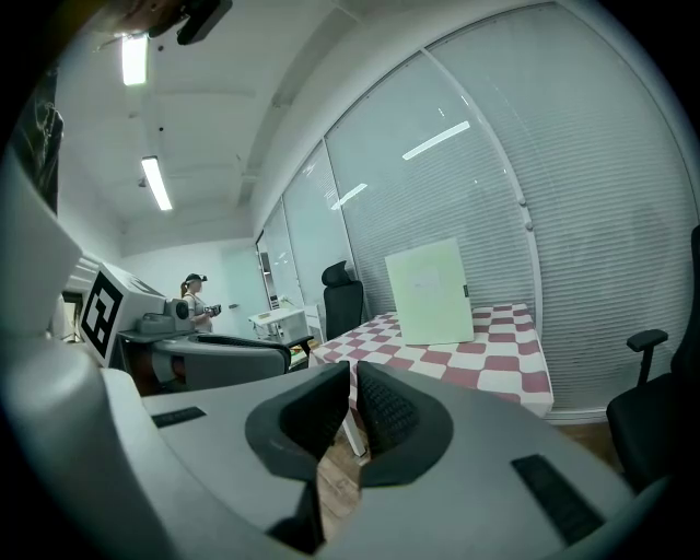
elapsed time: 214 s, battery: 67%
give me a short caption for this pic gripper's view of an office with a checkered tablecloth
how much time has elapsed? 214 s
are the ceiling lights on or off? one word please on
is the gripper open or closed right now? the gripper looks slightly open, with a narrow gap between its jaws.
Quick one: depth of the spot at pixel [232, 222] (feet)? I'd estimate 11.2 feet.
